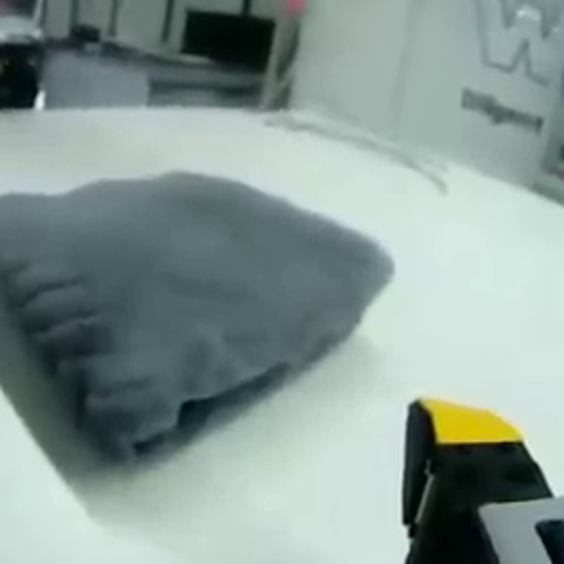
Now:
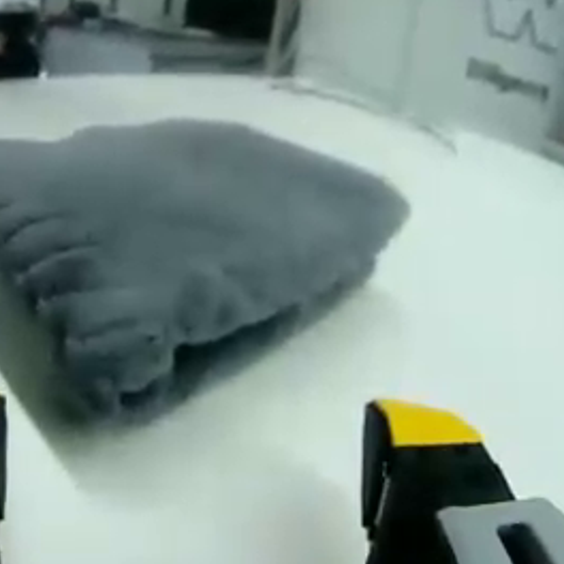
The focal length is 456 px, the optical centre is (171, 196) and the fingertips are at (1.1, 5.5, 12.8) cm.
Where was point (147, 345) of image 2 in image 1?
[157, 402]
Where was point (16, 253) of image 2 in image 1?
[36, 314]
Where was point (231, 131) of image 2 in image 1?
[228, 189]
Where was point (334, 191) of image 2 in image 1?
[324, 251]
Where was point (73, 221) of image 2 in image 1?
[88, 284]
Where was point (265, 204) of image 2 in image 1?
[261, 267]
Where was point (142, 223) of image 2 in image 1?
[149, 288]
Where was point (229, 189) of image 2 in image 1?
[227, 254]
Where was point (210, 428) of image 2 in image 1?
[209, 472]
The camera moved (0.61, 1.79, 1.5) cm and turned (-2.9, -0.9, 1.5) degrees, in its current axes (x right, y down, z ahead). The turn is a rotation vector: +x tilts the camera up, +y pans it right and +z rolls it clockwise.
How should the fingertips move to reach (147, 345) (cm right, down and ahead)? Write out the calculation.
In image 1: (157, 402)
Lens distortion: too large to triangulate
Depth ≈ 12.2 cm
Right of the camera = (x - centre x) · depth / focal length = (147 - 171) · 12.2 / 456 = -0.6 cm
Down from the camera = (y - centre y) · depth / focal length = (345 - 196) · 12.2 / 456 = 4.0 cm
Offset = (right, down, depth) - fingertips = (-0.6, 4.0, 12.2) - (1.1, 5.5, 12.8) = (-1.7, -1.5, -0.6) cm
Between the fingers? maybe
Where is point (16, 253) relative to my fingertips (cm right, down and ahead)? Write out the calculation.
In image 1: (36, 314)
Lens distortion: too large to triangulate
Depth ≈ 15.2 cm
Right of the camera ≈ -5.4 cm
Down from the camera ≈ 2.0 cm
Offset = (right, down, depth) - fingertips = (-5.4, 2.0, 15.2) - (1.1, 5.5, 12.8) = (-6.5, -3.5, 2.4) cm
Between the fingers? no
